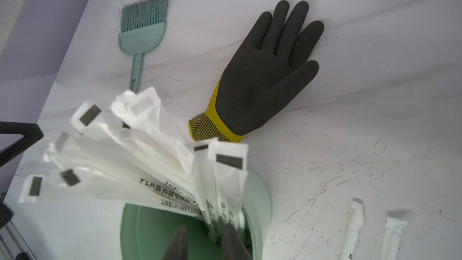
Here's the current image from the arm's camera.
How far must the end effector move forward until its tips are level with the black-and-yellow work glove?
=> ~20.5 centimetres
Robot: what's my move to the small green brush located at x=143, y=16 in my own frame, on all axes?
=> left by 12.8 centimetres / up by 10.6 centimetres / forward by 38.8 centimetres
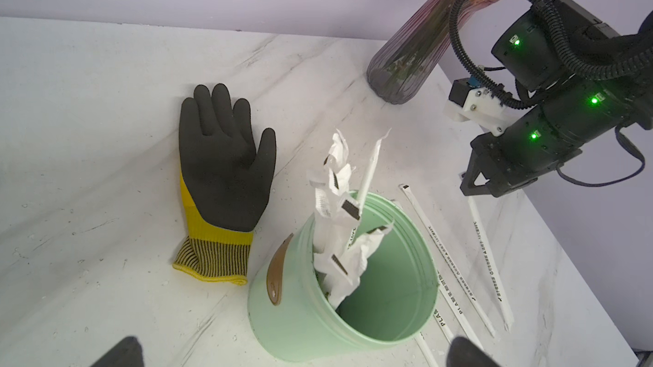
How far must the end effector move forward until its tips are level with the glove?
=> ~26.9 centimetres
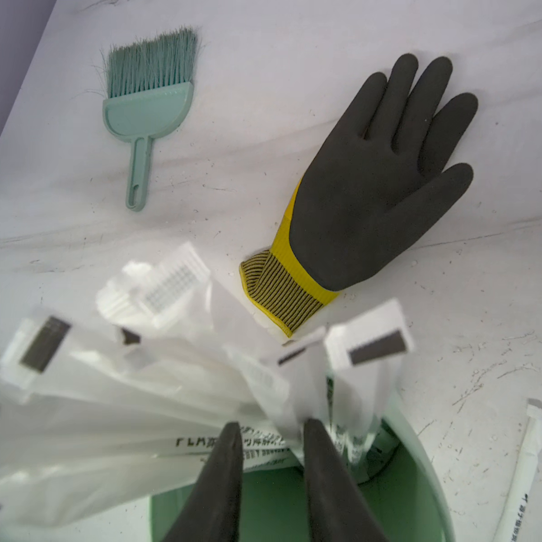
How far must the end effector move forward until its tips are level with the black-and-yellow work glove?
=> ~18.1 centimetres
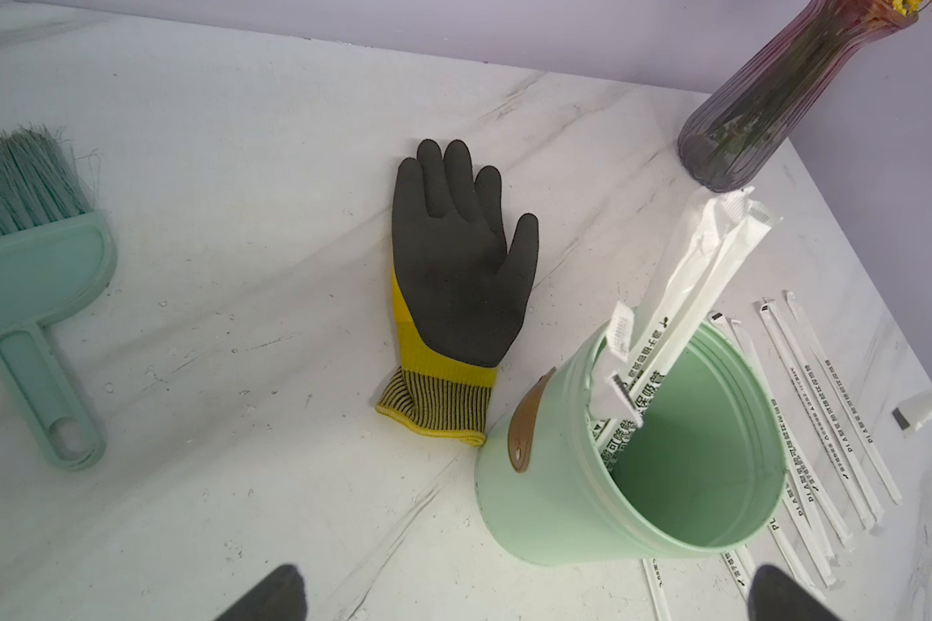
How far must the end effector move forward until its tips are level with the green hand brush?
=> ~17.8 centimetres
